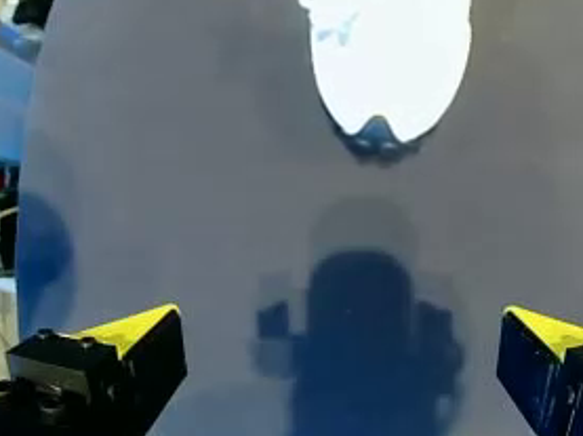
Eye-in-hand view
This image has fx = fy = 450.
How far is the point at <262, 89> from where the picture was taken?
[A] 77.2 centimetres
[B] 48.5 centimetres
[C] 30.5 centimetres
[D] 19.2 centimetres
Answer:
C
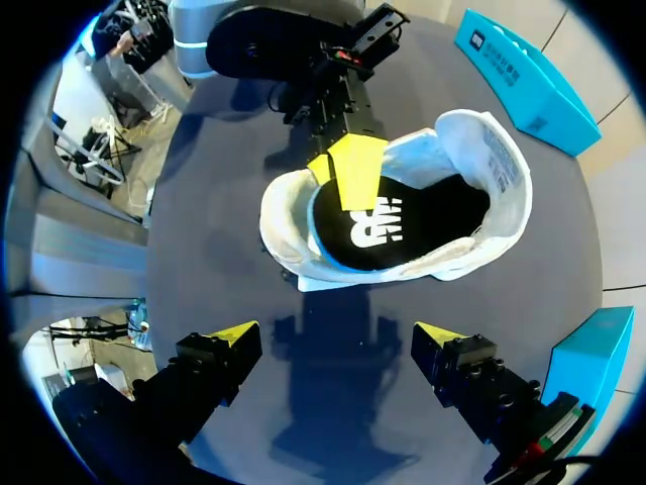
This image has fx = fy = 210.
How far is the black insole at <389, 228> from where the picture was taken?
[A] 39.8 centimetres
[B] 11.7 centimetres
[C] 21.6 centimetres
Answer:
B
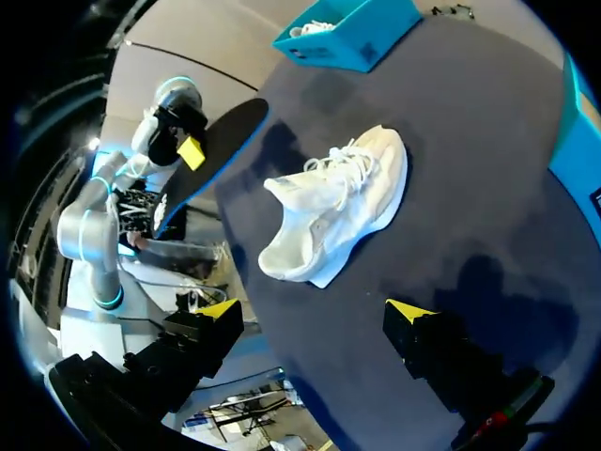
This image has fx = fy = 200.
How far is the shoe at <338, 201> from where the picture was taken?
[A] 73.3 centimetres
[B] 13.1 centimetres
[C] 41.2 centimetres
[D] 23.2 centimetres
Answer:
D
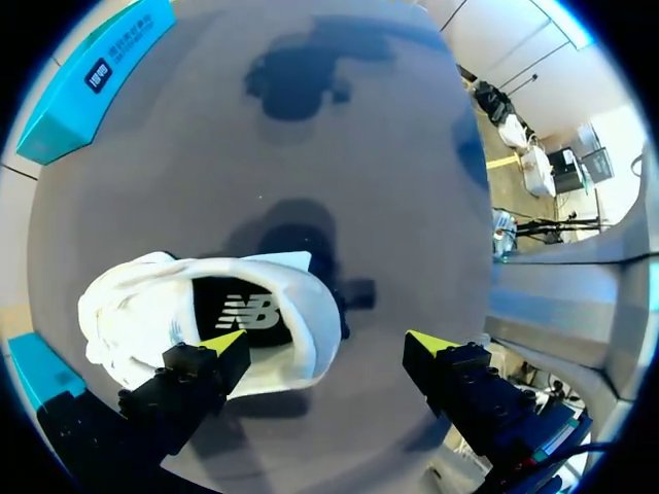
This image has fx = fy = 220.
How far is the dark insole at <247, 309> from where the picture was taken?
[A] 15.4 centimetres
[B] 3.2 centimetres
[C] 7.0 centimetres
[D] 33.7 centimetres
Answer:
A
